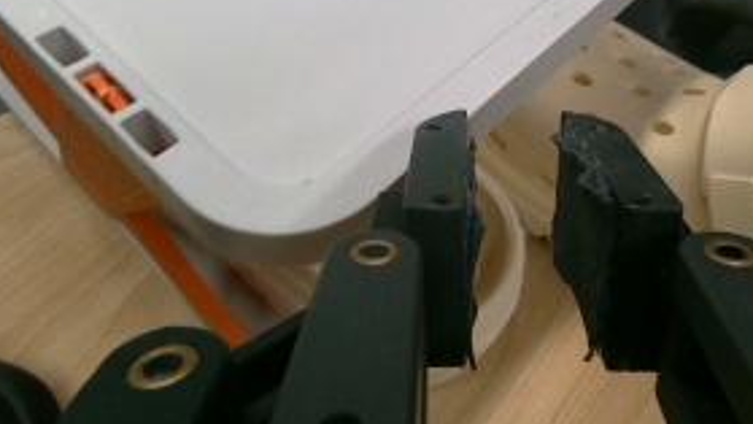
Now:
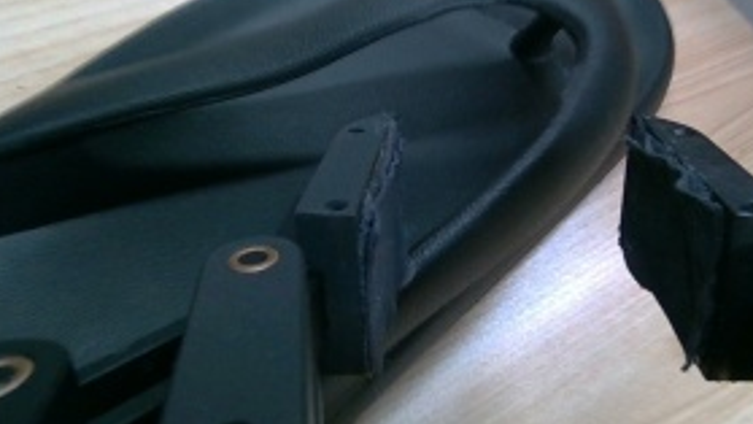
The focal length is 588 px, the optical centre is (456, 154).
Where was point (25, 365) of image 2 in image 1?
on the gripper
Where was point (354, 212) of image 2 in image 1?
on the gripper
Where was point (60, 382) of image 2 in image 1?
on the gripper
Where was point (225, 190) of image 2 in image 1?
out of view
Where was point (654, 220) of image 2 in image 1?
on the gripper
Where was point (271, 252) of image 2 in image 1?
on the gripper
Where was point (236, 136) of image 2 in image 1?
out of view
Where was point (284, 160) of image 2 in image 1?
out of view
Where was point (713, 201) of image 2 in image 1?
on the gripper
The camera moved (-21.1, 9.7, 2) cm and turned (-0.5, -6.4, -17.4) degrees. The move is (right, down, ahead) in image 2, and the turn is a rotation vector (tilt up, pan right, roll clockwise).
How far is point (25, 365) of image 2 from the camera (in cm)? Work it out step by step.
Same point in image 1: it moves with the camera, so can't triangulate
Estimated depth ≈ 5.7 cm
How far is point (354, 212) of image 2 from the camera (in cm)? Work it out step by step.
Same point in image 1: it moves with the camera, so can't triangulate
Estimated depth ≈ 7.4 cm
